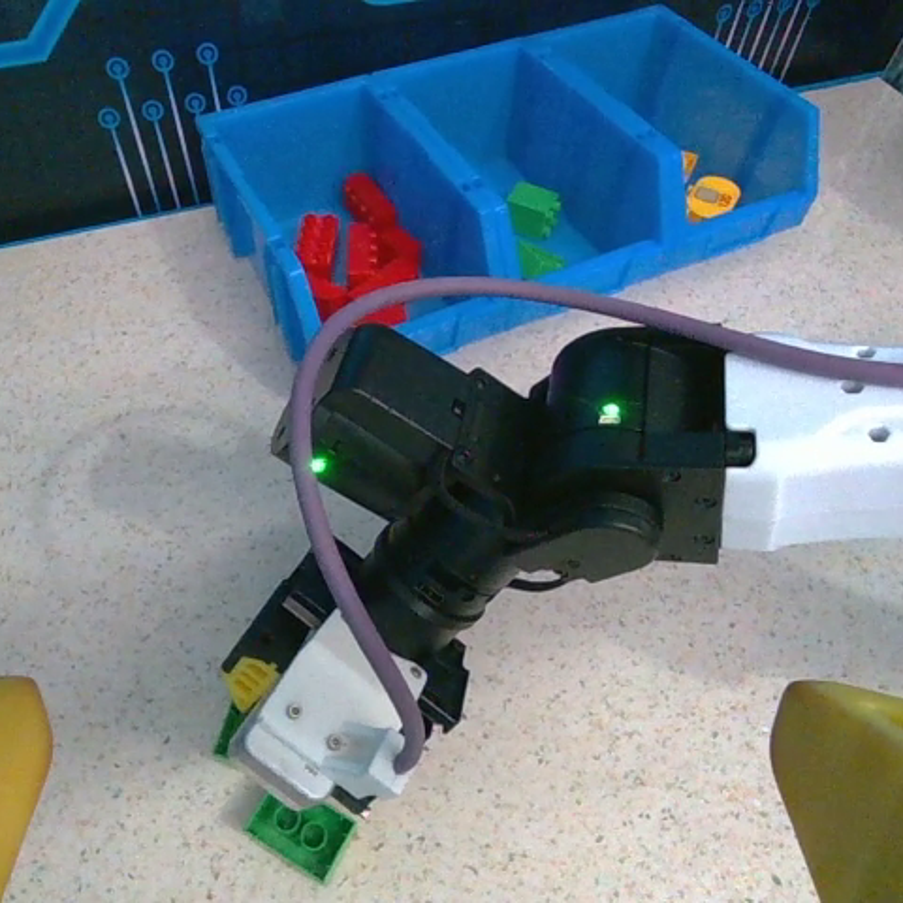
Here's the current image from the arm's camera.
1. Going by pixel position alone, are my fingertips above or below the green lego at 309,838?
above
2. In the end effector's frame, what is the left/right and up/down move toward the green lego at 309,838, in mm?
left 47 mm / down 266 mm
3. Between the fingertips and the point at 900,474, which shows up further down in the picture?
the fingertips
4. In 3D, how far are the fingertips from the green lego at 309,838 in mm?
roughly 318 mm
